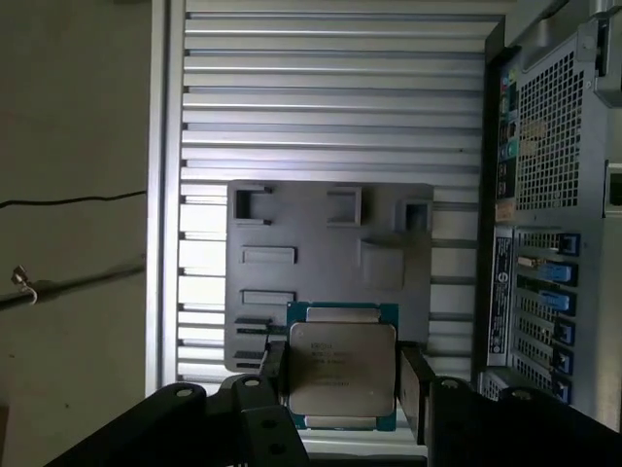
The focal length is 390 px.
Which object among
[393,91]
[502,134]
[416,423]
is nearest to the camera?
[416,423]

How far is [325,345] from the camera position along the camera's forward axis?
0.156 meters

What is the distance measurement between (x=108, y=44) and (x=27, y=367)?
3.717ft

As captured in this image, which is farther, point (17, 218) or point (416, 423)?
point (17, 218)

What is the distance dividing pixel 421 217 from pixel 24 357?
4.932 ft

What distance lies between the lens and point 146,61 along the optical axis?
1258 mm

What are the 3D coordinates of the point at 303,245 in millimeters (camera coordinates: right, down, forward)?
(-9, 8, 409)

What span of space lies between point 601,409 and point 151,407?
0.893 ft

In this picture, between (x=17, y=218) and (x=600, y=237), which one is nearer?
(x=600, y=237)

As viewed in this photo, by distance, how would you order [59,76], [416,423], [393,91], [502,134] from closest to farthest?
[416,423]
[502,134]
[393,91]
[59,76]

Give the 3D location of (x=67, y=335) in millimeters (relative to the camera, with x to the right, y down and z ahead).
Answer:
(-834, 331, 1298)

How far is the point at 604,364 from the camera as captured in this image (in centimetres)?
23.7

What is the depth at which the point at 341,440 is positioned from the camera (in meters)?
0.421

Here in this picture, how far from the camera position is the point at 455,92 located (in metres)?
0.402

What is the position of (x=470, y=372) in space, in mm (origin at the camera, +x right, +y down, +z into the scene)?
(171, 144, 410)

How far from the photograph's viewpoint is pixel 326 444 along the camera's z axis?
0.422 meters

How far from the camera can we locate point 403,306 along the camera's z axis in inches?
16.04

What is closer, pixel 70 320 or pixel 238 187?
pixel 238 187

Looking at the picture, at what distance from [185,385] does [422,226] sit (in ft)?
1.038

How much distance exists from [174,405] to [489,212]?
0.367 meters

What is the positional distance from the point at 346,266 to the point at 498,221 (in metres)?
0.158

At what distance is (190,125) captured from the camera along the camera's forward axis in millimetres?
418

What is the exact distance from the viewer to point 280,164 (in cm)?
41.4
